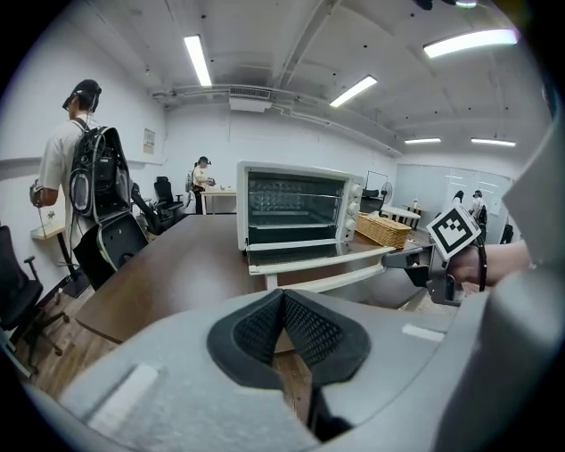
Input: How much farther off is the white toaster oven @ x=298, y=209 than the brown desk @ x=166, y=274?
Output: The additional distance from the camera to the white toaster oven @ x=298, y=209, beyond the brown desk @ x=166, y=274, is 38 centimetres.
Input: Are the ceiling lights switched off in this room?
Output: No, they're on.
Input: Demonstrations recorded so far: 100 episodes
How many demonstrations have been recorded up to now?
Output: So far, 100 episodes have been recorded.
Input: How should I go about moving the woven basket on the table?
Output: Lift it with both hands, keeping it level.
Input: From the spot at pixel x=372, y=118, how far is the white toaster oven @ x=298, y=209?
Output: The straight-line distance between the spot at pixel x=372, y=118 and the white toaster oven @ x=298, y=209 is 521 centimetres.
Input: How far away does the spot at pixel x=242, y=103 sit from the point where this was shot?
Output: Looking through the camera, the spot at pixel x=242, y=103 is about 246 centimetres away.
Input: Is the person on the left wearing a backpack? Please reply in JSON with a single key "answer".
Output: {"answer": "yes"}
